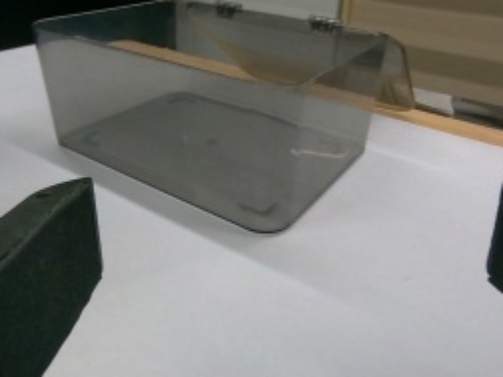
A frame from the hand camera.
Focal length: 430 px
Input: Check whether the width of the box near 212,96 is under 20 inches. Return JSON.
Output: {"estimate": true}
